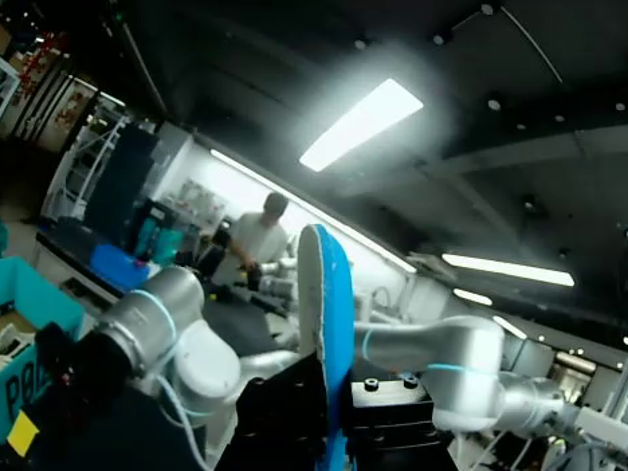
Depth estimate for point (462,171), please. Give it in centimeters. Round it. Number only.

259

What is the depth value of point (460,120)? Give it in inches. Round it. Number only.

90

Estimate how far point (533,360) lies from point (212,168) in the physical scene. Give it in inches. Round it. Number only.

280

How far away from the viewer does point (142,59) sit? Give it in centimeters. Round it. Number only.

309

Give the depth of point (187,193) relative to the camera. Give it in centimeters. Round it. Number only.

444

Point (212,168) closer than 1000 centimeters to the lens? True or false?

true

